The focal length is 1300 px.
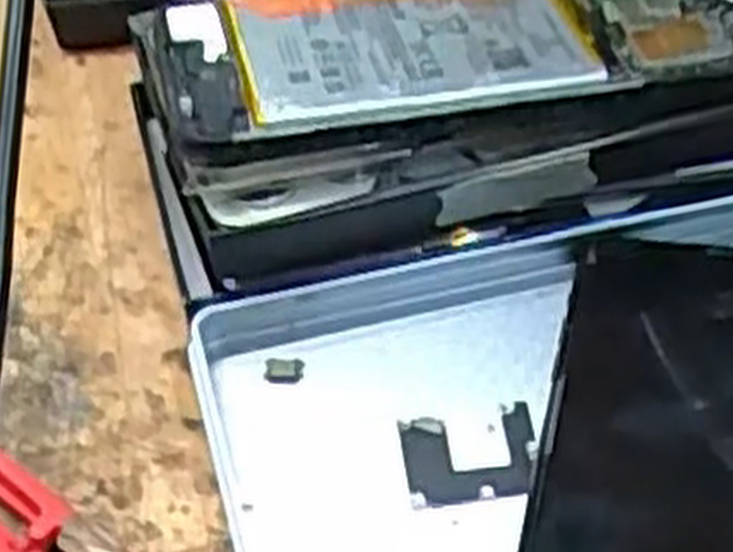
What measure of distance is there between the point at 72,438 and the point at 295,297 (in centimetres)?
6.4

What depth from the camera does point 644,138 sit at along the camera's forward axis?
33.9 cm

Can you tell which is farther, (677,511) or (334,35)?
(334,35)

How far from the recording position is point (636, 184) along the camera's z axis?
0.346 m

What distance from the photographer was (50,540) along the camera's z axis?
0.295 meters

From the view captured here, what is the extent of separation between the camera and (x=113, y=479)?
313mm

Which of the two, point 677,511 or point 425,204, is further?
point 425,204

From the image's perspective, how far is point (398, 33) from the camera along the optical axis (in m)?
0.350

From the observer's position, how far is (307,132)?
32.8cm

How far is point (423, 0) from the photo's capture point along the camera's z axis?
356 millimetres

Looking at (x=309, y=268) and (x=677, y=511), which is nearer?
(x=677, y=511)

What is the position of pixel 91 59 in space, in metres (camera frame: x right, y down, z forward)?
(-0.086, -0.068, 0.426)

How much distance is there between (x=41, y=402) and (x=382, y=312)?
8.8 centimetres

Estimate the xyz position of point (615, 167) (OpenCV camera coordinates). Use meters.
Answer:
(0.066, -0.029, 0.341)

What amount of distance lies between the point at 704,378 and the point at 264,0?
0.704 feet

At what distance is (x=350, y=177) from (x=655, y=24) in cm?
9.3

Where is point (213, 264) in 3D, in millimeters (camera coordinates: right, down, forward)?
(-38, -3, 328)

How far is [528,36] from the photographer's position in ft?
1.136

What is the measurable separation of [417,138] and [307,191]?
31 mm

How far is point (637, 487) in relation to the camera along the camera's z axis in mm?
271

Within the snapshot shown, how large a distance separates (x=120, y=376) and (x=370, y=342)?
63mm
